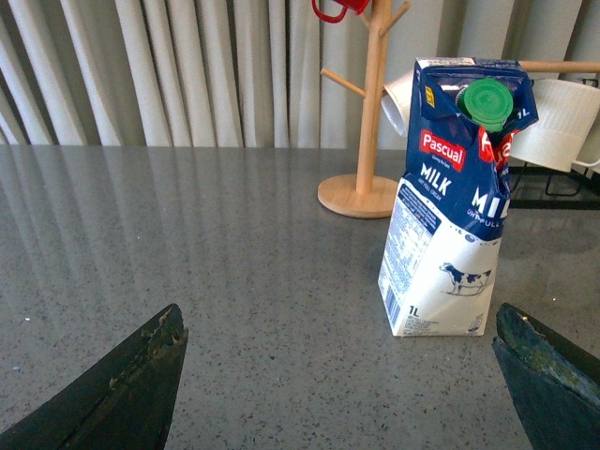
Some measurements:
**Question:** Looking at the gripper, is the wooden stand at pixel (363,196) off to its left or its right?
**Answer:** right

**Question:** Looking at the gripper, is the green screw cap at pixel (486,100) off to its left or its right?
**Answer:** right

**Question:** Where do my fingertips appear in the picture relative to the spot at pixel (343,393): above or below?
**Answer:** above

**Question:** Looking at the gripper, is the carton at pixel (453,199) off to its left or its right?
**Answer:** right

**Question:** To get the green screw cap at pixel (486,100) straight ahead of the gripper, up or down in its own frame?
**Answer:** up

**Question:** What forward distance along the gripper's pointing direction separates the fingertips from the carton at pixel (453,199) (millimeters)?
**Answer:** ~142 mm

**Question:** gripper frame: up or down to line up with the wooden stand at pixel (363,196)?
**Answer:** down

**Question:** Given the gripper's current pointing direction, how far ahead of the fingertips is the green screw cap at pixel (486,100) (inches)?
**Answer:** ~6.1 in

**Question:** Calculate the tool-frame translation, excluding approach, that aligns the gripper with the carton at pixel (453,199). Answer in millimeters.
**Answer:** right by 90 mm / down by 34 mm

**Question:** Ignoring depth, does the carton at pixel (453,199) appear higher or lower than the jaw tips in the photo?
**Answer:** higher

